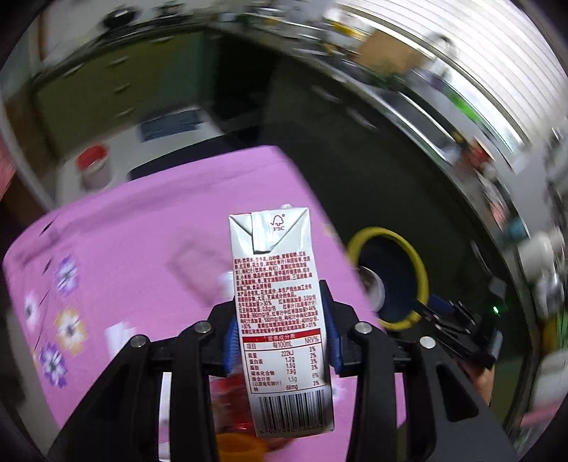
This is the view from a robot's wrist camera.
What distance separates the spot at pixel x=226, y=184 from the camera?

Around 0.349 m.

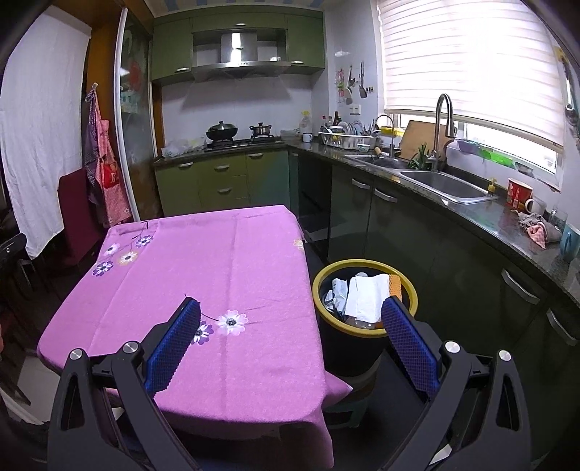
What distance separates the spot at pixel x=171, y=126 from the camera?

Around 1.963 m.

